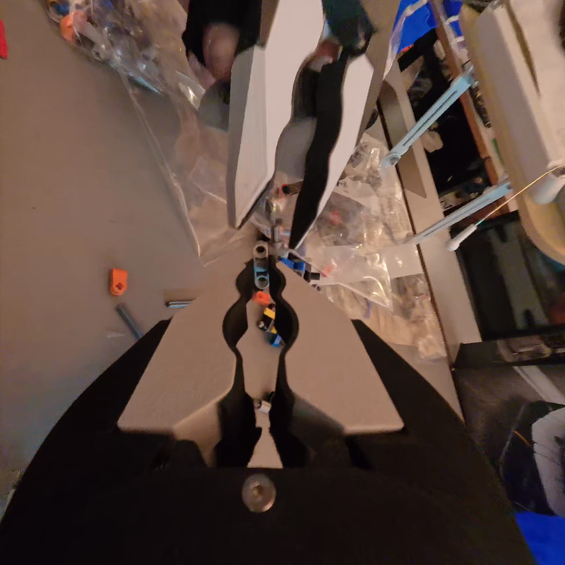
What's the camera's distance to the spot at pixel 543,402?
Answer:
Maybe 0.374 metres.
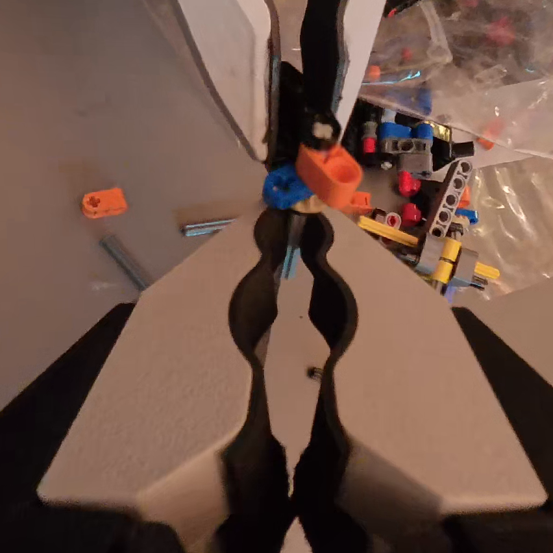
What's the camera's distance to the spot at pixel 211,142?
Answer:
Maybe 0.222 metres.
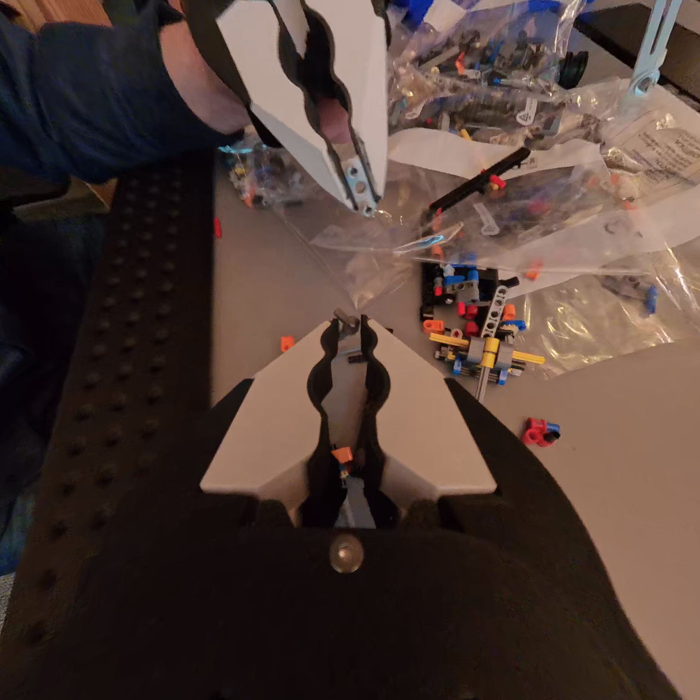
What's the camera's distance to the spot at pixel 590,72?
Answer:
Maybe 0.352 metres.
